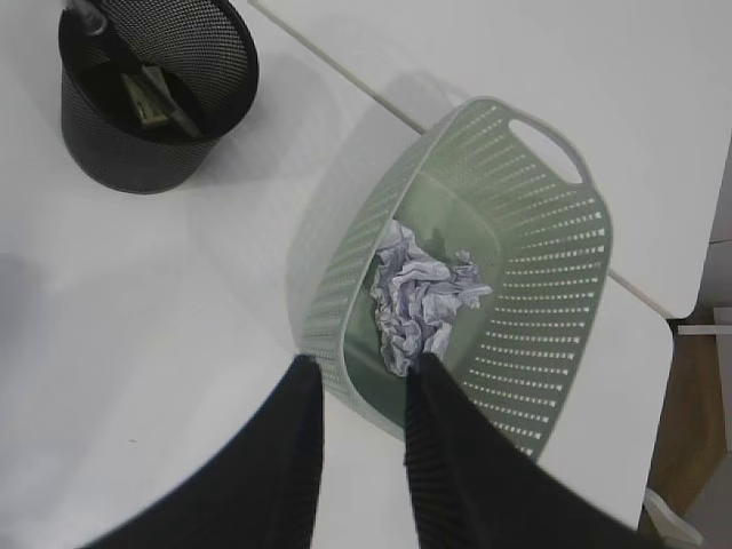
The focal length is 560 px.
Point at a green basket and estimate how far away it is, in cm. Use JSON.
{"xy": [538, 287], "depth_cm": 41.4}
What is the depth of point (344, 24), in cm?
41.5
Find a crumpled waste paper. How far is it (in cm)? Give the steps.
Pixel: (419, 297)
Edge pixels: (389, 370), (439, 261)
Span in the image = sqrt((439 - 389)^2 + (370 - 261)^2) = 120 px
Actual span: about 7.9 cm
Distance from the camera = focal length * actual span / span in the image = 560 * 7.9 / 120 = 36.9 cm
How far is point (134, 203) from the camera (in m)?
0.328
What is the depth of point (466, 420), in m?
0.088
